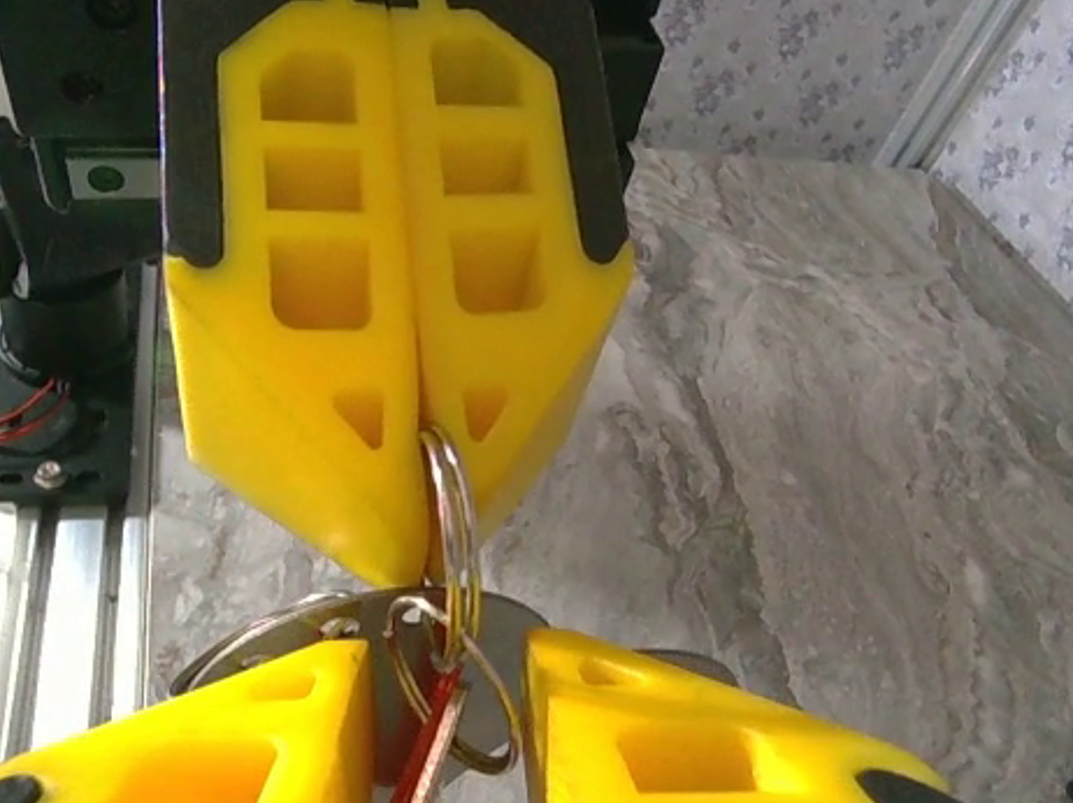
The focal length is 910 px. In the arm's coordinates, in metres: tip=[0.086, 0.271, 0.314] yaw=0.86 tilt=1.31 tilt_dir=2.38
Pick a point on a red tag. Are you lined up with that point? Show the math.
Red tag: pixel (419, 776)
Going straight down, the gripper lands at: (449, 678)
Error right in the picture ≈ -0.002 m
Error up in the picture ≈ -0.008 m
Picture right, in the arm's axes = (cos(yaw), sin(yaw)) = (cos(0.86), sin(0.86)) = (0.652, 0.758)
Picture up, in the arm's axes = (-sin(yaw), cos(yaw)) = (-0.758, 0.652)
Move = error right * picture right + error up * picture up = -0.002 * (0.652, 0.758) + (-0.008) * (-0.758, 0.652) = (0.005, -0.007) m
Goal = tip + move = (0.086, 0.271) + (0.005, -0.007) = (0.091, 0.264) m
Distance to move = sqrt(0.005^2 + (-0.007)^2) = 0.009 m
Lined up (within 0.02 m)? 0.009 < 0.02, so yes
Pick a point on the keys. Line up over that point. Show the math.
Keys: pixel (442, 702)
Going straight down, the gripper lands at: (449, 678)
Error right in the picture ≈ -0.001 m
Error up in the picture ≈ -0.002 m
Picture right, in the arm's axes = (cos(yaw), sin(yaw)) = (cos(0.86), sin(0.86)) = (0.652, 0.758)
Picture up, in the arm's axes = (-sin(yaw), cos(yaw)) = (-0.758, 0.652)
Move = error right * picture right + error up * picture up = -0.001 * (0.652, 0.758) + (-0.002) * (-0.758, 0.652) = (0.001, -0.002) m
Goal = tip + move = (0.086, 0.271) + (0.001, -0.002) = (0.087, 0.269) m
Distance to move = sqrt(0.001^2 + (-0.002)^2) = 0.002 m
Lined up before the move (within 0.02 m)? 0.002 < 0.02, so yes
